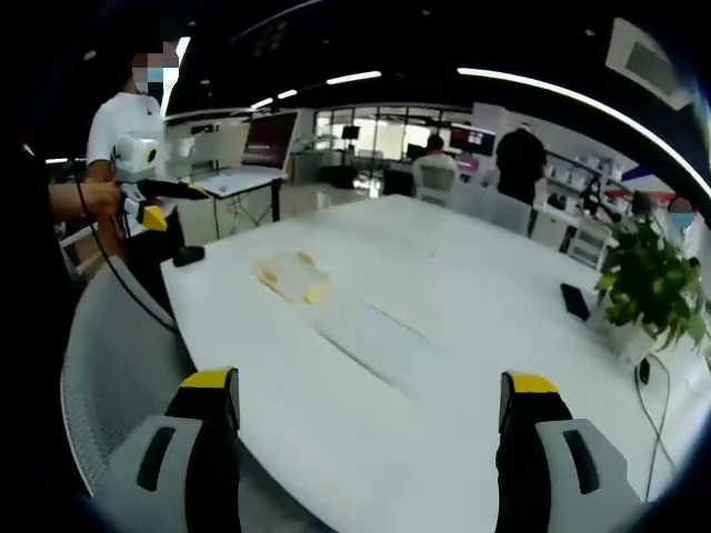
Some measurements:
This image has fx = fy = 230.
Guess how far the spot at (341, 81) is from the lens. [meters]
Answer: 4.19 m.
Range to the spot at (384, 281), in meters?
Answer: 0.49 m.
What's the camera depth reading for the spot at (461, 159), in meters?
Answer: 2.95 m.
How much distance separates the camera from the spot at (319, 197), in meters?
Answer: 4.02 m.
Can you tell how far the spot at (337, 142) is from the camera, in meters?
Answer: 5.14 m.
